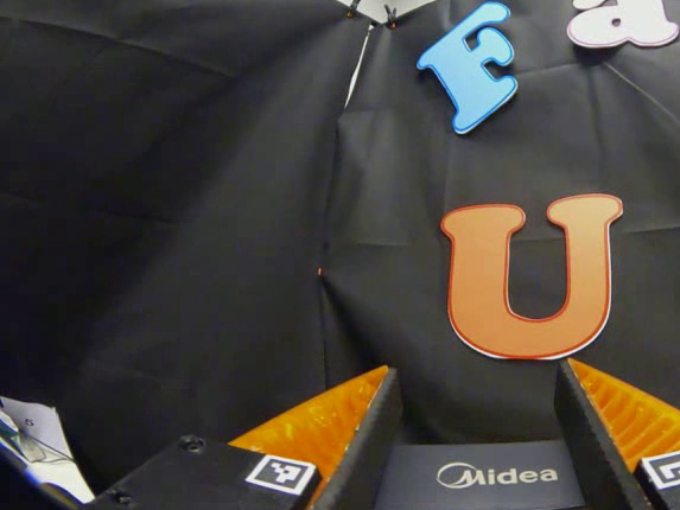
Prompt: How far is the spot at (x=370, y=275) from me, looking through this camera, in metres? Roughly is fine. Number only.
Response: 0.68

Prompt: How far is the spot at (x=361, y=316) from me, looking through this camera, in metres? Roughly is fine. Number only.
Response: 0.68

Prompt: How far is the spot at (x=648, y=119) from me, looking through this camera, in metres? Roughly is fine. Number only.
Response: 0.37

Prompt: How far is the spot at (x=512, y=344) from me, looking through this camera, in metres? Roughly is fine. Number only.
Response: 0.49

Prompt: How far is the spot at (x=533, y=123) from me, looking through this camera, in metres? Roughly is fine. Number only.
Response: 0.52

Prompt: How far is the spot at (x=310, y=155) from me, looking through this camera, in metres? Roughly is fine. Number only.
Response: 0.80

